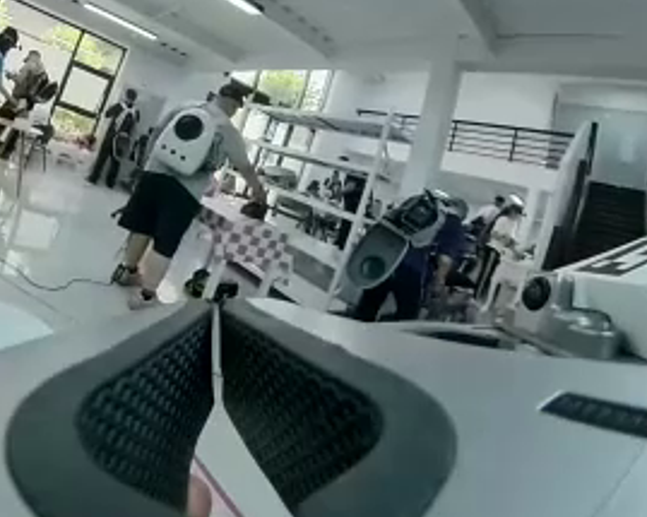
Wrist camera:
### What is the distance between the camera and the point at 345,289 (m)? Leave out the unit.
3.53

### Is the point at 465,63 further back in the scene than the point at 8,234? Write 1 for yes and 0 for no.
1

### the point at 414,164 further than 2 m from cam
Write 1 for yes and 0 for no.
1

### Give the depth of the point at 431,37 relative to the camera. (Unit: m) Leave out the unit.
3.22

